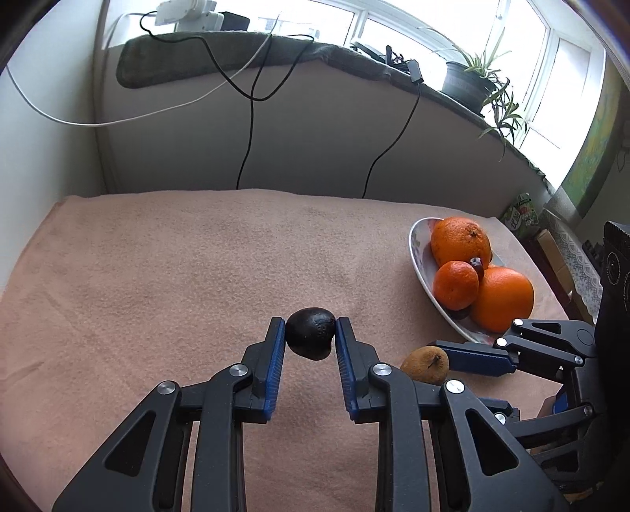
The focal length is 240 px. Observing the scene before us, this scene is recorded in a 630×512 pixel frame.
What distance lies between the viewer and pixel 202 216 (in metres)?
0.215

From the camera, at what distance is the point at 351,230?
0.257 meters

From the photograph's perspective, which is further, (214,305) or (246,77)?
(246,77)

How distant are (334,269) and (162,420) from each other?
0.582 feet

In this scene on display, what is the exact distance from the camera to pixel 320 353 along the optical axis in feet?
0.374

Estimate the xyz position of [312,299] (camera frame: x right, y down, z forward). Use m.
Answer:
(0.002, 0.029, 0.185)

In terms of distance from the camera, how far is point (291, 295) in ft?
0.599

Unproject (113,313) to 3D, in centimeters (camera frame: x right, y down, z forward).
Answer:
(-14.2, 3.7, 12.9)

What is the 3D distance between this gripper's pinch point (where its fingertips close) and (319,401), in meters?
0.052

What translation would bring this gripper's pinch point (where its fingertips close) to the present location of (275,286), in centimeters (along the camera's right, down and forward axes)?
(-2.7, -1.6, 5.3)

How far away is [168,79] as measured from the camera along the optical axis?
0.742 feet

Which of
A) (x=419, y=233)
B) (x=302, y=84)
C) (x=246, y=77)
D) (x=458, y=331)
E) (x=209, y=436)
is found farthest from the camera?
(x=302, y=84)

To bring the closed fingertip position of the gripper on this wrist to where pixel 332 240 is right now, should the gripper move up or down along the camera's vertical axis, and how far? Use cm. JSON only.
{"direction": "up", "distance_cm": 5.5}

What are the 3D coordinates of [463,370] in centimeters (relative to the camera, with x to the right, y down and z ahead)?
(9.0, 6.4, 11.1)

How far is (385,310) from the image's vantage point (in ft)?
0.636

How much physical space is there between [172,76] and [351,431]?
0.442 meters

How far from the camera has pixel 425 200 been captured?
543mm

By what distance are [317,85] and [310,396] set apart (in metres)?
0.387

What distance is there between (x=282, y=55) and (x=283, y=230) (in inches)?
10.37

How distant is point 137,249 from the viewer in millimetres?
171

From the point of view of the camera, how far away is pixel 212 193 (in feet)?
0.802

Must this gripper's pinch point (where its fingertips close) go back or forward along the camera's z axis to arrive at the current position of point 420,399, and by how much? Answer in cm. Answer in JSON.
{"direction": "back", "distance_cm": 6.6}

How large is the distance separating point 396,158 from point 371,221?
24.2 cm

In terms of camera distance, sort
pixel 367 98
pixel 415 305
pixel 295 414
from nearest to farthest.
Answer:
pixel 295 414, pixel 415 305, pixel 367 98

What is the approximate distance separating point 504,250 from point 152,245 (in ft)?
1.735

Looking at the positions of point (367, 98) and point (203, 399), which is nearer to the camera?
point (203, 399)
